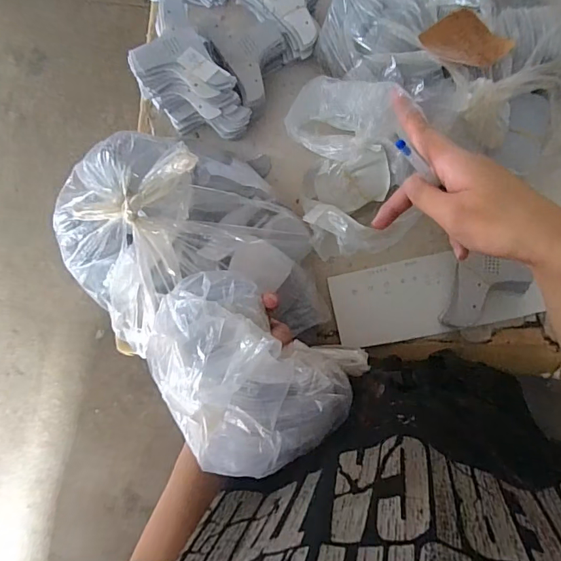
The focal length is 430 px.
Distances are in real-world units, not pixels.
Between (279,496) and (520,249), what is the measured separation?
242mm

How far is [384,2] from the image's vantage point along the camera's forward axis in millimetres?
462

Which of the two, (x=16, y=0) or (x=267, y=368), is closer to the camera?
(x=267, y=368)

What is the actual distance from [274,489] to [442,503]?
0.427ft

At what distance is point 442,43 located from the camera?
443mm

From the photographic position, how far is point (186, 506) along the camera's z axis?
0.419m

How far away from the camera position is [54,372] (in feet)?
5.223

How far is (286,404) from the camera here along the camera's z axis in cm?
33.6

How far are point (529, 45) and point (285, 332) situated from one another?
0.421m

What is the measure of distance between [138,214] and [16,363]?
145.2cm

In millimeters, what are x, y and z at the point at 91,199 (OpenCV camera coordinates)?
(-190, -84, 444)

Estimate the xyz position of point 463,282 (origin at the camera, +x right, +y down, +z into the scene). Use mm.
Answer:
(220, 1, 502)

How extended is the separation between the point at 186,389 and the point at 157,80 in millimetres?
360

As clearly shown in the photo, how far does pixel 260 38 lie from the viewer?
21.06 inches

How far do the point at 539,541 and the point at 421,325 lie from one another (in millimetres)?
329

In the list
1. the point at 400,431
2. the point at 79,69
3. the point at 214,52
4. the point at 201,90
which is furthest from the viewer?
the point at 79,69

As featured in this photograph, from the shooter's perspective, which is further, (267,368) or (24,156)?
(24,156)

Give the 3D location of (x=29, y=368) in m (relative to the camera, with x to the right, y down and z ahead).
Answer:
(-0.870, 0.295, 1.618)

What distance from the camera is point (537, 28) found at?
0.443 m

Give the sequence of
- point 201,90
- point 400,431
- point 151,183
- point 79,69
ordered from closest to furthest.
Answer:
1. point 400,431
2. point 151,183
3. point 201,90
4. point 79,69

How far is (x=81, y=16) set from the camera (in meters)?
1.491

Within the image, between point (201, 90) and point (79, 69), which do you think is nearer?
point (201, 90)

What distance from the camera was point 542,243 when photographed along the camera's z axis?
0.881 ft
